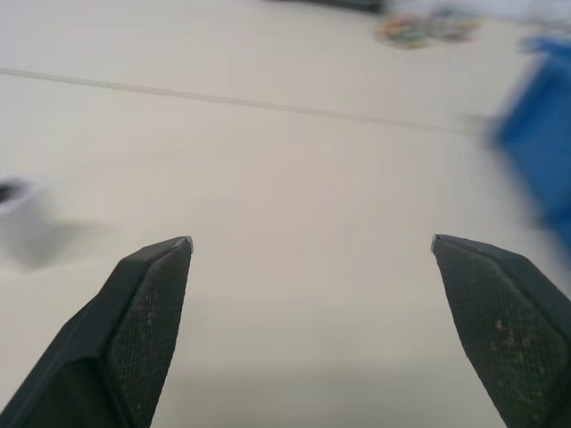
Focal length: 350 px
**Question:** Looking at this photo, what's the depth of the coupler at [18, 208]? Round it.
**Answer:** about 16 cm

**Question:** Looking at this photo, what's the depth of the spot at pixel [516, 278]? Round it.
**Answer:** about 7 cm

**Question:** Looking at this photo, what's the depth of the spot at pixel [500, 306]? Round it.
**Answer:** about 7 cm

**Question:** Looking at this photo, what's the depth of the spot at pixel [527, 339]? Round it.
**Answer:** about 6 cm

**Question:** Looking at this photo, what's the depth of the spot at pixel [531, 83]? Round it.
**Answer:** about 27 cm

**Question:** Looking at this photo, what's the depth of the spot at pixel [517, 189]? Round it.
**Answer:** about 24 cm

